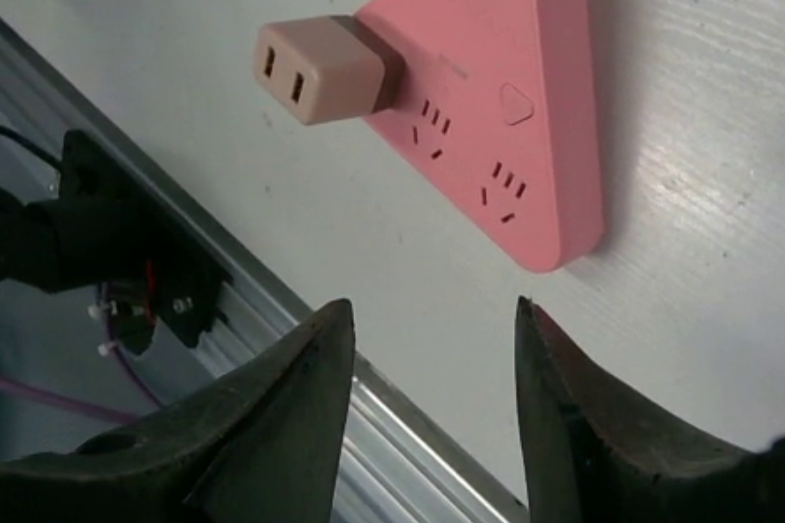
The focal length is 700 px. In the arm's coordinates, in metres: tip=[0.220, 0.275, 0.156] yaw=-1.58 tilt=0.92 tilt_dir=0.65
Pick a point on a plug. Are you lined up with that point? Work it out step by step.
Plug: at (326, 66)
Going straight down, the gripper lands at: (685, 220)
Offset right in the picture: about -0.109 m
Offset up in the picture: about 0.056 m
Picture right, in the arm's axes = (cos(yaw), sin(yaw)) = (cos(-1.58), sin(-1.58)) = (-0.009, -1.000)
Picture up, in the arm's axes = (-sin(yaw), cos(yaw)) = (1.000, -0.009)
Move = offset right * picture right + offset up * picture up = -0.109 * (-0.009, -1.000) + 0.056 * (1.000, -0.009) = (0.057, 0.108) m
New position = tip + move = (0.220, 0.275) + (0.057, 0.108) = (0.277, 0.383) m
Distance to move = sqrt(0.057^2 + 0.108^2) = 0.122 m
Lined up (within 0.02 m)? 0.122 >= 0.02, so no
